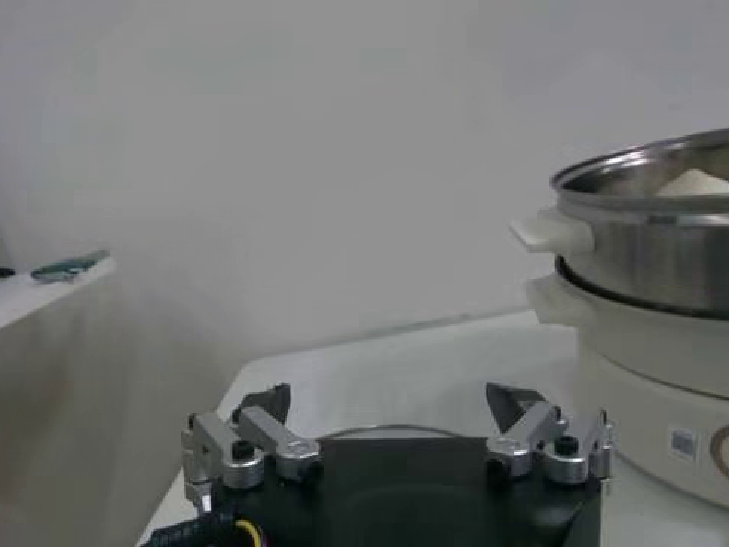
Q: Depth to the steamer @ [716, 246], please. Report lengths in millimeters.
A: about 263 millimeters
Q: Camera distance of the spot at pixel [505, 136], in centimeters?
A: about 64.0 centimeters
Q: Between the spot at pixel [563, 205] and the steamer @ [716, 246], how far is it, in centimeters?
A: about 11.2 centimeters
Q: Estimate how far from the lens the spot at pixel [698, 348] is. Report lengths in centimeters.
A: about 29.0 centimeters
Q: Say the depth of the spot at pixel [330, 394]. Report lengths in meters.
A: about 0.585 meters
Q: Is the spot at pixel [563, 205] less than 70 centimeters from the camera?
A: yes
